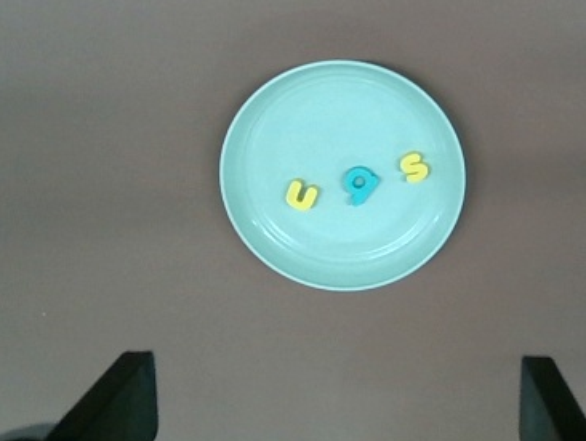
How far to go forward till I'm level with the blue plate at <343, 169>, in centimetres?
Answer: 36.0cm
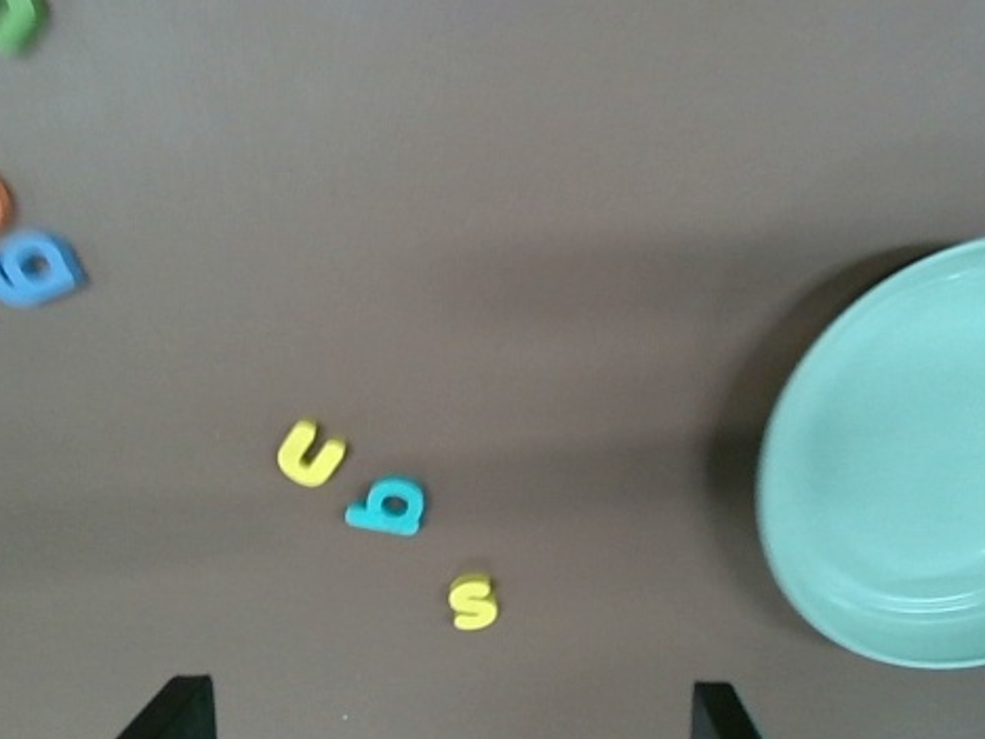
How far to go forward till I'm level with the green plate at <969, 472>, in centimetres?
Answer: 20.3cm
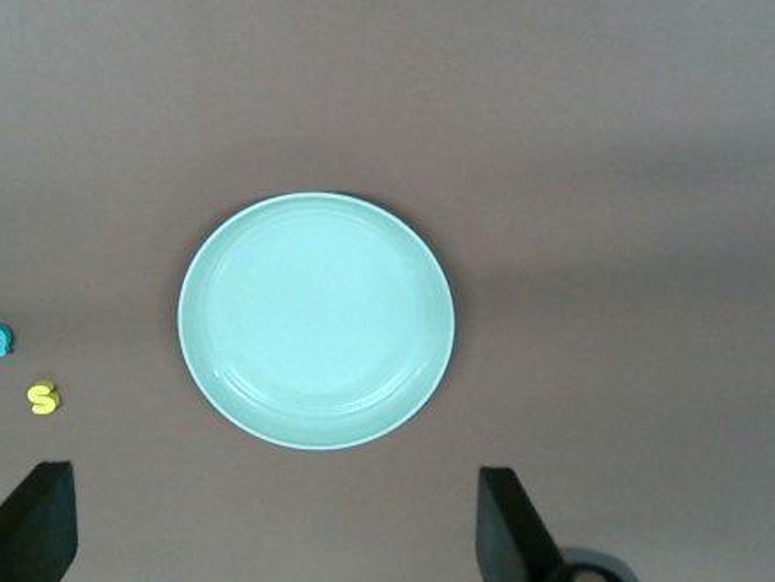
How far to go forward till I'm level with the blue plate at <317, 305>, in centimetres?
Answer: 34.8cm
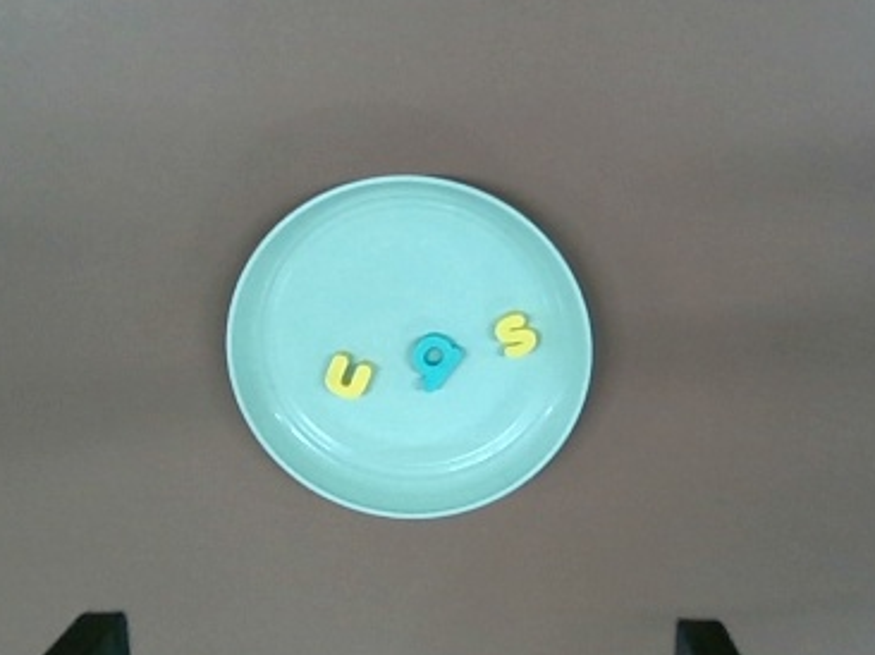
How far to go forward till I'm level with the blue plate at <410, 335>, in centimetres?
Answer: 36.2cm
